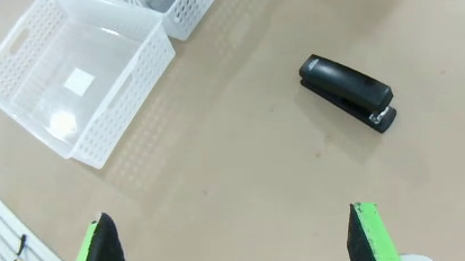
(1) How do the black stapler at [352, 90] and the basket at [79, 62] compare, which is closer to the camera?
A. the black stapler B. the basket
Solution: A
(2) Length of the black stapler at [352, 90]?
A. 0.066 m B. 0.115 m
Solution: B
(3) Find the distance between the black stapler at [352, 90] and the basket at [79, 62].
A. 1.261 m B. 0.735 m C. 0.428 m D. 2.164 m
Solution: C
